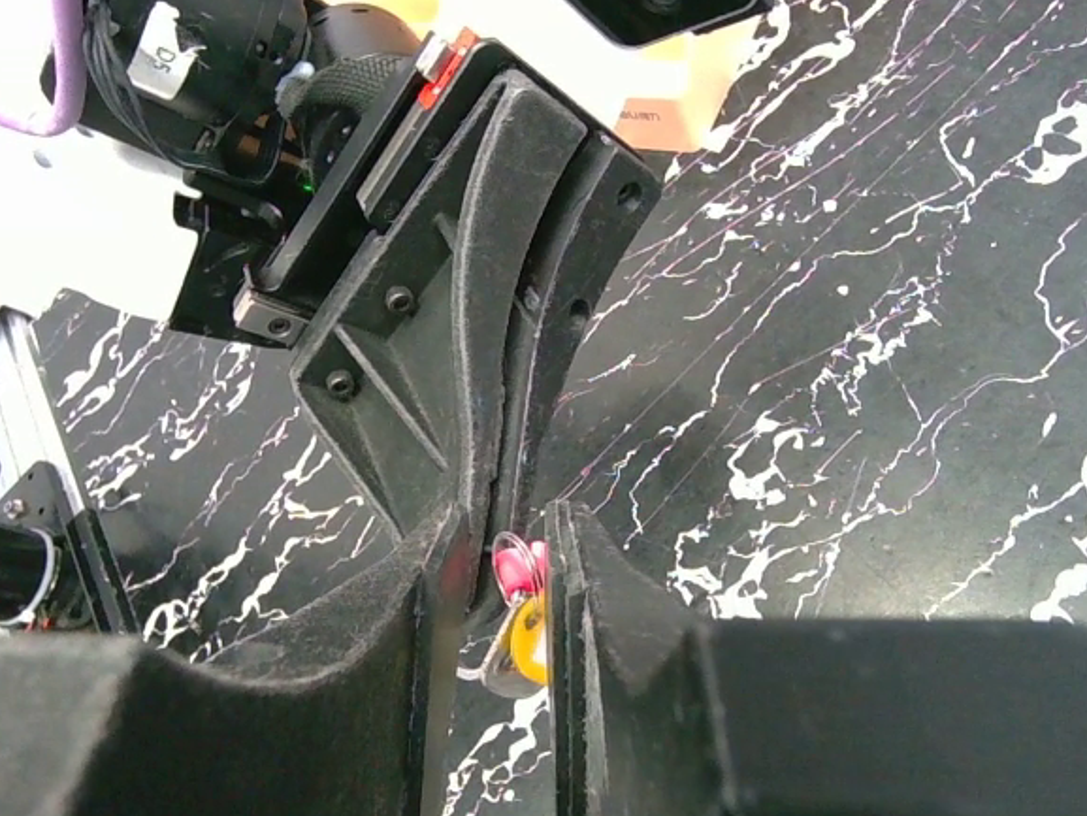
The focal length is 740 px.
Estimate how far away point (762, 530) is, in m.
0.317
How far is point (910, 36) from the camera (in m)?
0.377
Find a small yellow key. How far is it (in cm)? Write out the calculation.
Location: (530, 630)
Edges: (529, 600), (529, 679)
Size in pixels = 679 - 600 = 79 px
Physical size: about 1.5 cm
Distance from the camera = focal length * physical size / size in pixels = 740 * 1.5 / 79 = 14.1 cm
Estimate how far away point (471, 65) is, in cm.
16.2
